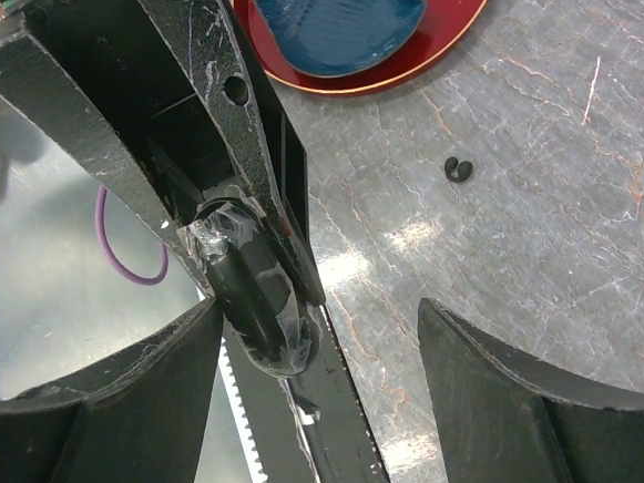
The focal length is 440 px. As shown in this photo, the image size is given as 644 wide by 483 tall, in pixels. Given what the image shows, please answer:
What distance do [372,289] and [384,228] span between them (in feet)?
0.20

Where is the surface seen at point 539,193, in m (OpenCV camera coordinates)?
(0.200, -0.044, 0.395)

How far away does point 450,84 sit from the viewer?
1.450 feet

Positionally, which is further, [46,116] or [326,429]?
[326,429]

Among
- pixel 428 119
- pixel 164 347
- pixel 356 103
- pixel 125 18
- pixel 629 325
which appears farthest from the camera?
pixel 356 103

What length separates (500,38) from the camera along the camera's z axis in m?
0.44

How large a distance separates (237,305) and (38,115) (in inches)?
3.21

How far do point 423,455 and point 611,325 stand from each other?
7.70 inches

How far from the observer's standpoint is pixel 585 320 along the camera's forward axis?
0.36m

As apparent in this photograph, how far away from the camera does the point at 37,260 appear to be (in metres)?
0.56

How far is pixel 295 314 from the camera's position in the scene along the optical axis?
0.16m

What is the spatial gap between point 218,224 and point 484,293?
315 millimetres

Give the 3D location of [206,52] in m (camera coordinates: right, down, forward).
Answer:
(-0.035, -0.057, 0.130)

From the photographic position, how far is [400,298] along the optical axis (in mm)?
415

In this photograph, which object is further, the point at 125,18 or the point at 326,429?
the point at 326,429

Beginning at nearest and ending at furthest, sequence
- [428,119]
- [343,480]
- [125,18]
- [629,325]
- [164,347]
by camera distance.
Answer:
[164,347], [125,18], [629,325], [343,480], [428,119]

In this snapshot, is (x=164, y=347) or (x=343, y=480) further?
(x=343, y=480)

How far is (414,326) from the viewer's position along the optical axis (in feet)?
1.33

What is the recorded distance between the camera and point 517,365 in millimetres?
87

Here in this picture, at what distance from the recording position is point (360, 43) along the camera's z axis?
464 mm

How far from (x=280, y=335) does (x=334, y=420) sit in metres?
0.29

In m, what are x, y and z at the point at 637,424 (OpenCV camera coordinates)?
(0.034, 0.020, 0.045)

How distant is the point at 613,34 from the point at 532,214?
0.19 metres
